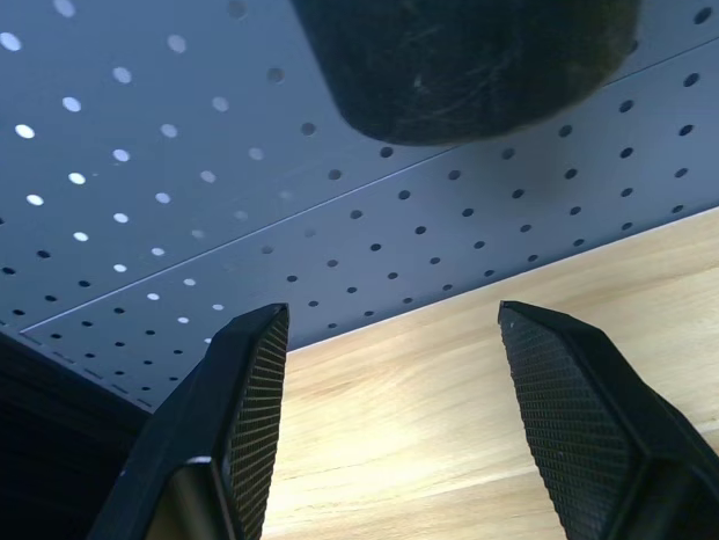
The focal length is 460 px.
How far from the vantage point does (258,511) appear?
0.235 feet

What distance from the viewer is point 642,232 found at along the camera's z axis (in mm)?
248

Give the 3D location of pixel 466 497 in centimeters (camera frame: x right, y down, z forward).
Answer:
(4.4, 9.4, 18.6)

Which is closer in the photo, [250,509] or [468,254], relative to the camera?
[250,509]

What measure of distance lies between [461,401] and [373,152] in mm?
122

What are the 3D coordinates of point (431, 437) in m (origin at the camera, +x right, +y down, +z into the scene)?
(0.033, 0.077, 0.207)

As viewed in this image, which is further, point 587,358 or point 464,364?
point 464,364

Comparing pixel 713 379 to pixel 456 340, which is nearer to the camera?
pixel 713 379

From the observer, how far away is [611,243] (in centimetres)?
22.9

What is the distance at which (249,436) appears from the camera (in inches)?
2.71

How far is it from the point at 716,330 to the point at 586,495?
15.8 centimetres

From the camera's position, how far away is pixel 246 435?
0.07m

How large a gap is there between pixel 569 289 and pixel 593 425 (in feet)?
0.56

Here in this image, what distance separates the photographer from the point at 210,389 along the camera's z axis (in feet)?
0.22

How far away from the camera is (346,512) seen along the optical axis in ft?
0.66

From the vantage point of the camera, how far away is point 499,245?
9.82 inches

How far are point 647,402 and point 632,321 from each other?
0.16 m
